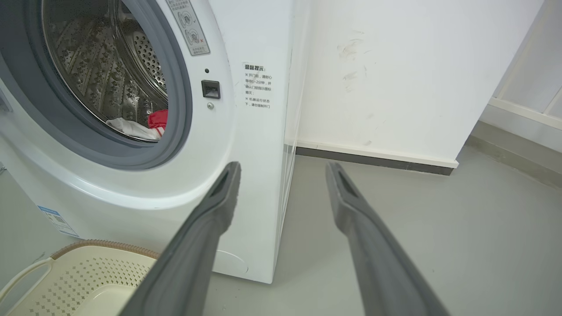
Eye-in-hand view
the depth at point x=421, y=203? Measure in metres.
about 0.771m
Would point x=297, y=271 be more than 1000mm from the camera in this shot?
no
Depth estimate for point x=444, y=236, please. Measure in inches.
about 26.0in
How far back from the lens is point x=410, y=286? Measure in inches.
about 2.1in
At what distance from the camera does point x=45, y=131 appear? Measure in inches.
about 14.5in
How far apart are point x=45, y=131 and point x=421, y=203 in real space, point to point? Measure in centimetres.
about 104.1cm
